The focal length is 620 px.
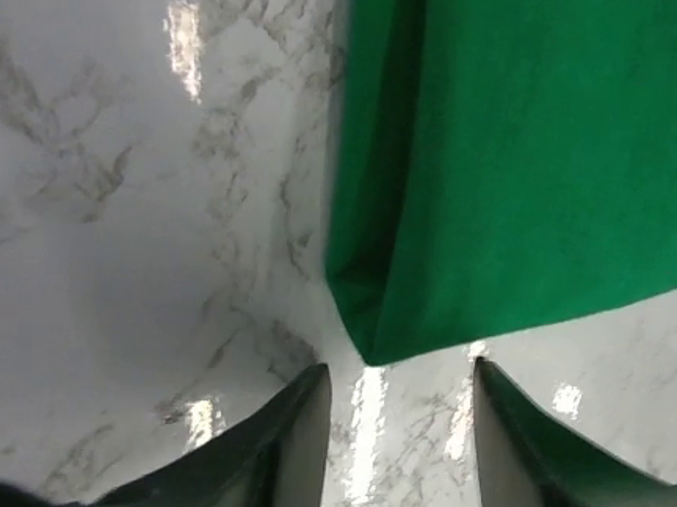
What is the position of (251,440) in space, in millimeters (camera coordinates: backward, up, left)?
(-96, -29, 13)

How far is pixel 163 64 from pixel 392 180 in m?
0.05

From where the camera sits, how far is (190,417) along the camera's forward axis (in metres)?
0.14

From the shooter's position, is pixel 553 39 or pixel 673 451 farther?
pixel 673 451

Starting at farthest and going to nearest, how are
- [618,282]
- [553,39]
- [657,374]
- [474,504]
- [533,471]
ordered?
1. [657,374]
2. [474,504]
3. [618,282]
4. [553,39]
5. [533,471]

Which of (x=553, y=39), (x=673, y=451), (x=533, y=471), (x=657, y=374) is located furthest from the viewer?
(x=673, y=451)

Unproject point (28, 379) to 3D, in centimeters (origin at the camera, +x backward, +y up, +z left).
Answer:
(-11.6, -2.3, 5.6)

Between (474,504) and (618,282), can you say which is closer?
(618,282)

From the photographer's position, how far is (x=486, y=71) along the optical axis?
0.12 m

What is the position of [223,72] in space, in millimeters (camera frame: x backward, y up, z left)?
(-110, 31, 19)

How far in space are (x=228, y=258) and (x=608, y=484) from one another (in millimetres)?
82

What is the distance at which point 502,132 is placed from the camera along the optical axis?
12.4 centimetres

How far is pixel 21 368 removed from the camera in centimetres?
11.4

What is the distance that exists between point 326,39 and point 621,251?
3.84 inches

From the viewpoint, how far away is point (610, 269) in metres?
0.16

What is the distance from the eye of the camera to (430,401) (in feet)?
0.59

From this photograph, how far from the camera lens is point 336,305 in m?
0.14

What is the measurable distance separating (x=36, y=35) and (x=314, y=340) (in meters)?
0.08

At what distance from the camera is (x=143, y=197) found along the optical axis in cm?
11.2

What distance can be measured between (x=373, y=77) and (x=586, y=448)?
0.08 meters

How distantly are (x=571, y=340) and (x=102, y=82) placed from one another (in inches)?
6.52

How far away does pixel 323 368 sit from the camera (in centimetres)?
13.8
